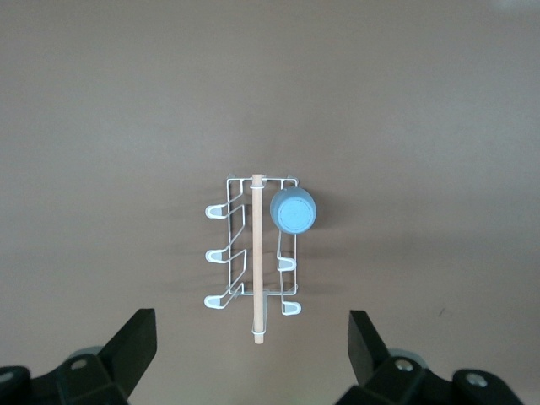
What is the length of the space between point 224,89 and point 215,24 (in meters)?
0.116

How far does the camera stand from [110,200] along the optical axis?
0.638 metres

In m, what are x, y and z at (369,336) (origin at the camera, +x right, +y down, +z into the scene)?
(0.037, 0.050, 0.125)

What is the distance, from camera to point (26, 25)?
0.599 metres

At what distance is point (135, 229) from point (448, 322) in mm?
655

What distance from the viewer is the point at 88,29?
598 millimetres

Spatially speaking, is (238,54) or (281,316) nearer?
(238,54)

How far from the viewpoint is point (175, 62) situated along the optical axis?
0.603 m

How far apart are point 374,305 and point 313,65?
47.8 centimetres

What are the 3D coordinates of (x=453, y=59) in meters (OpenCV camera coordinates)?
(0.330, -0.268, 0.592)

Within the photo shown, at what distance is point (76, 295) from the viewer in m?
0.664

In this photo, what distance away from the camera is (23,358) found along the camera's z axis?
683mm

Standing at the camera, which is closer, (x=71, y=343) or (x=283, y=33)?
(x=283, y=33)

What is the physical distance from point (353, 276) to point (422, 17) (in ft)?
1.627

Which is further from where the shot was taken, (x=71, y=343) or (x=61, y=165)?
(x=71, y=343)

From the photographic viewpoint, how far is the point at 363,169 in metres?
0.620

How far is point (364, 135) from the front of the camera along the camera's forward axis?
24.11 inches

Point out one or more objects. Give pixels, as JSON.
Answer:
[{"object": "cup holder", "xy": [253, 253]}]
